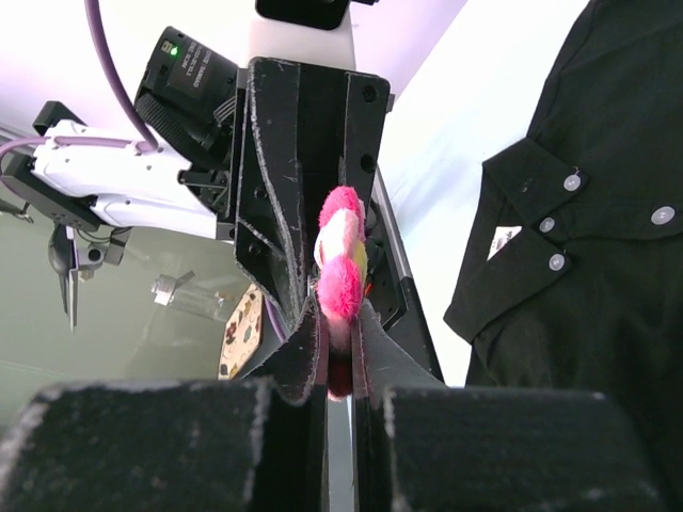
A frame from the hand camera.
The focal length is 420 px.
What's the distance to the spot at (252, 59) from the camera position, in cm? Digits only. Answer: 18.1
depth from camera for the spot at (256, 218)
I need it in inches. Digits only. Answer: 8.3
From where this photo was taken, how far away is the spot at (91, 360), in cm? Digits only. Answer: 141.3
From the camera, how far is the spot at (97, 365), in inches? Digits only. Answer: 56.1
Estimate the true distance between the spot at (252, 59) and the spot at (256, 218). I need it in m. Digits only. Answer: 0.073
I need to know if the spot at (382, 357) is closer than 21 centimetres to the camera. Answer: Yes
